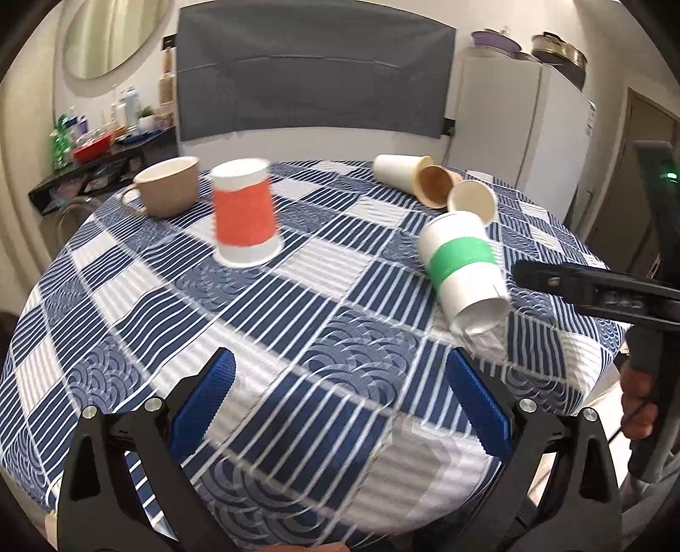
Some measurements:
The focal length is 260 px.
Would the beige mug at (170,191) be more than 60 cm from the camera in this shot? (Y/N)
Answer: N
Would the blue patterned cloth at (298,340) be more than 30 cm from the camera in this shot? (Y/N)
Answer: N
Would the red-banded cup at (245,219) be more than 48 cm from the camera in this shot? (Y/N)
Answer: N
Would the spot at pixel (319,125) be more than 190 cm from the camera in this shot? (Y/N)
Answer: N
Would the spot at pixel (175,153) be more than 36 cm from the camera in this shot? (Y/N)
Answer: Y
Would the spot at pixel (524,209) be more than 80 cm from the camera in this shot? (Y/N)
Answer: N
